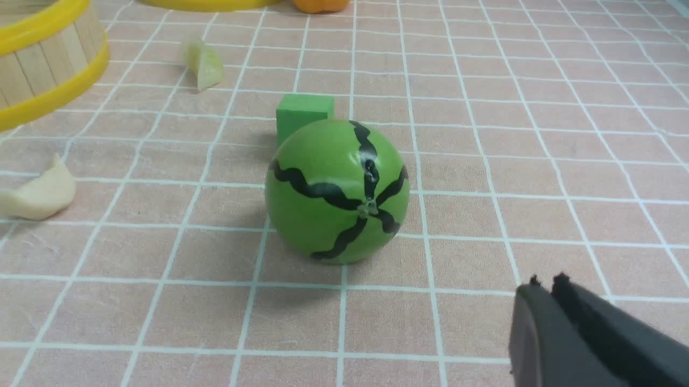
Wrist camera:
Q: Tell me the distance from the camera to the toy watermelon. Give it in cm.
A: 22.9
Q: Let's figure out how wide the toy watermelon is. Give it in cm.
A: 7.4
